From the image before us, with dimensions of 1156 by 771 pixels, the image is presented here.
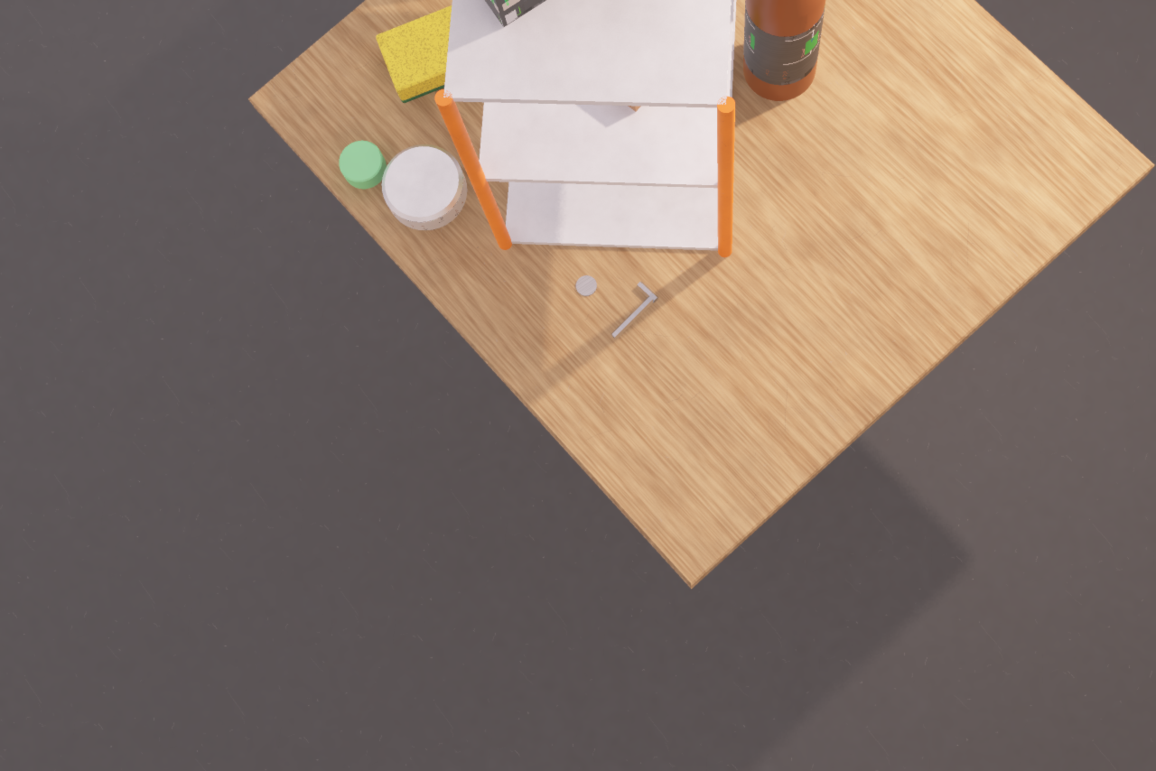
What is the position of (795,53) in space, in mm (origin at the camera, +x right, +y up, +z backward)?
(211, 323, -1510)

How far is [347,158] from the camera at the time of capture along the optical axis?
1.621 meters

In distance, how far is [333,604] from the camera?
7.499 feet

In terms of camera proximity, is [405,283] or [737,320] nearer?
[737,320]

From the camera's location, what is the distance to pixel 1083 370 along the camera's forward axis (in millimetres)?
2266

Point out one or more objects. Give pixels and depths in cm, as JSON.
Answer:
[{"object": "cylinder", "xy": [362, 164], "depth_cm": 161.7}, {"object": "can", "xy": [424, 187], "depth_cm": 159.3}]

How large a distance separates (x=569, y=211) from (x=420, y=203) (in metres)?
0.153

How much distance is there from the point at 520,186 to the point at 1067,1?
3.932 feet

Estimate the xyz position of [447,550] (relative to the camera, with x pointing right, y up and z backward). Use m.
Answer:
(-0.193, -0.243, -2.289)

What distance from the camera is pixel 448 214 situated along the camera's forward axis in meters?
1.594

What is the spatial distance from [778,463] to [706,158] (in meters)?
0.318

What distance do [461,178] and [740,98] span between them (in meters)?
0.304

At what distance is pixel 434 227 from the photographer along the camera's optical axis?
5.283ft

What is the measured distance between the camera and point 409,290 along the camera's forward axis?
238.7 centimetres

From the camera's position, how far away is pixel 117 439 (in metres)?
2.374

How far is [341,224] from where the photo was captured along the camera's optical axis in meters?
2.422

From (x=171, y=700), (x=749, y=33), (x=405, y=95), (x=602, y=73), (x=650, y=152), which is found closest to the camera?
(x=602, y=73)

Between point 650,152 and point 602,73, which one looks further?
point 650,152
